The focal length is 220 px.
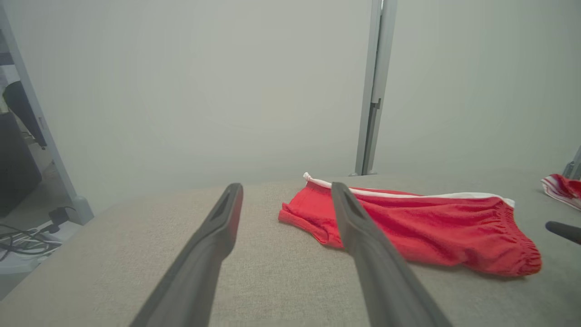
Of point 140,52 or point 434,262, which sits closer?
point 434,262

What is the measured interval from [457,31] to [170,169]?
1029mm

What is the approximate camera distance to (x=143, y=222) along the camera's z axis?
1.246ft

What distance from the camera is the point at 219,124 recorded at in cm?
71.1

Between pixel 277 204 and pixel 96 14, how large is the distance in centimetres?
68.7

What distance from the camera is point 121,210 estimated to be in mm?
429

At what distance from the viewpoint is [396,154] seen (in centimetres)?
84.7

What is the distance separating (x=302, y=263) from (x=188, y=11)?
0.69 meters

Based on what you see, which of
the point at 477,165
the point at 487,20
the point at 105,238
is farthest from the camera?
the point at 477,165

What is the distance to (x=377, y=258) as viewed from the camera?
67mm

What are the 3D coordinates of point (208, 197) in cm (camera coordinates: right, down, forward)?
(-16.7, 4.9, 45.3)

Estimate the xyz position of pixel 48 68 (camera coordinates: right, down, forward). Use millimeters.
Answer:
(-670, -290, 577)

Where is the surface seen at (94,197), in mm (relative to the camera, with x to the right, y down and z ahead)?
(-683, 86, 756)

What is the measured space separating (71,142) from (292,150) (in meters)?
0.70

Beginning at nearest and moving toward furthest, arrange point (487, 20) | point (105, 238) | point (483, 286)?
point (483, 286) < point (105, 238) < point (487, 20)

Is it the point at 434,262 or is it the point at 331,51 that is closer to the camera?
the point at 434,262

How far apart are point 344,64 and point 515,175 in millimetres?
535

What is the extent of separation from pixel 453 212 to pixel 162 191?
0.82 m

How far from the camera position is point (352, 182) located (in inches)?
19.34

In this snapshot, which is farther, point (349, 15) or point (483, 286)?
point (349, 15)

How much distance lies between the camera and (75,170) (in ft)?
2.32

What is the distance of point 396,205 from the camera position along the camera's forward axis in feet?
1.11

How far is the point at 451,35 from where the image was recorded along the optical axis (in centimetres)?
68.1
